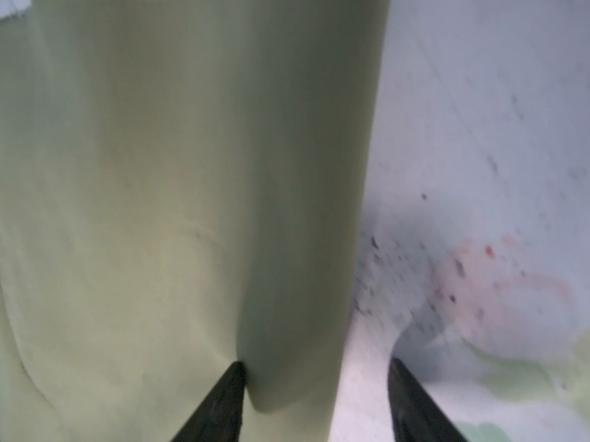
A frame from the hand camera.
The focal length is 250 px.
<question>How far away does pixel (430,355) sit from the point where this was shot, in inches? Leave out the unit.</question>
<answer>3.4</answer>
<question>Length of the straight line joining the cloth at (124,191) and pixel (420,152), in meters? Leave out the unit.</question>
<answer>0.110</answer>
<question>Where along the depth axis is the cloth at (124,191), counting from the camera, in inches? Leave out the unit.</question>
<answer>4.0</answer>
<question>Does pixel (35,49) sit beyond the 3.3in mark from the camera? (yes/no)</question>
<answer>Yes.</answer>
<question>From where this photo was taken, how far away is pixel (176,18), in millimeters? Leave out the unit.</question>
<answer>85</answer>
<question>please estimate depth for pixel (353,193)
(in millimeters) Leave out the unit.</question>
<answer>82</answer>
